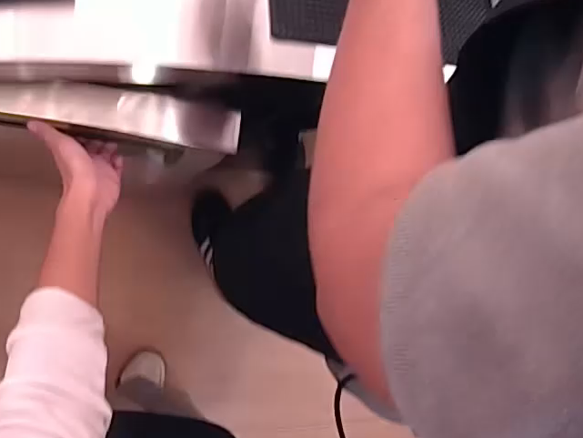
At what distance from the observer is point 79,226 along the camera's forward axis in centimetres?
46.8

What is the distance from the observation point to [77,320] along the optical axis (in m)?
0.378

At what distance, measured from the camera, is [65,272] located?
42.4 cm

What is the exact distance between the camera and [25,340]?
345 millimetres

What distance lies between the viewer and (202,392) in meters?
1.205

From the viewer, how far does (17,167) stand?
3.258ft

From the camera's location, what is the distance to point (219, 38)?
702mm

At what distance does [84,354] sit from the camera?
1.193ft

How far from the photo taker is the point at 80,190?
49.4 centimetres
